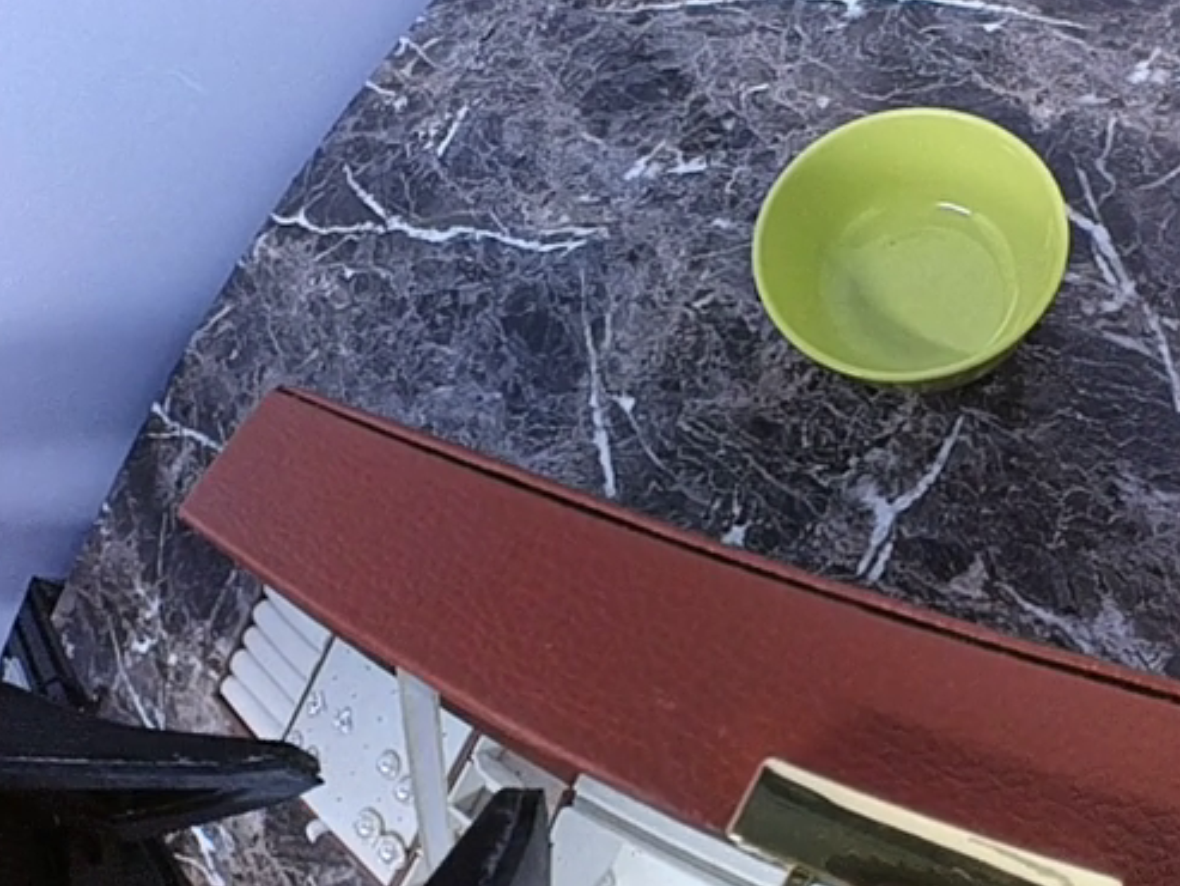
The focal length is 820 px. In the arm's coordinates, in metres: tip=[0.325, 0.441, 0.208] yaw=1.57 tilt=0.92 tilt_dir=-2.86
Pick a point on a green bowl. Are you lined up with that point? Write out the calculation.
Green bowl: pixel (910, 238)
Going straight down, the gripper lands at: (886, 773)
Gap right in the image ~ 0.029 m
Gap up in the image ~ 0.199 m
Image right, in the arm's axes = (cos(yaw), sin(yaw)) = (cos(1.57), sin(1.57)) = (0.001, 1.000)
Image up, in the arm's axes = (-sin(yaw), cos(yaw)) = (-1.000, 0.001)
Move = gap right * image right + gap up * image up = 0.029 * (0.001, 1.000) + 0.199 * (-1.000, 0.001) = (-0.199, 0.029) m
Goal = tip + move = (0.325, 0.441) + (-0.199, 0.029) = (0.126, 0.470) m
Distance to move = sqrt((-0.199)**2 + 0.029**2) = 0.201 m
Lined up (within 0.02 m)? 0.201 >= 0.02, so no
